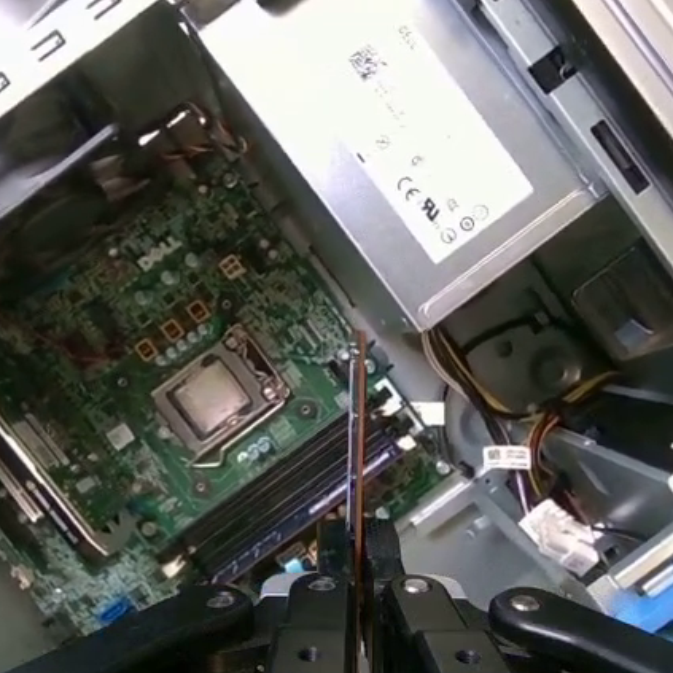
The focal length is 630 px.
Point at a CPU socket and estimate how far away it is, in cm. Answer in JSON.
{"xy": [231, 387], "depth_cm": 35.7}
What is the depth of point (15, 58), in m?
0.199
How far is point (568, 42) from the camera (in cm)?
20.2
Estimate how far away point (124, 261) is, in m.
0.359
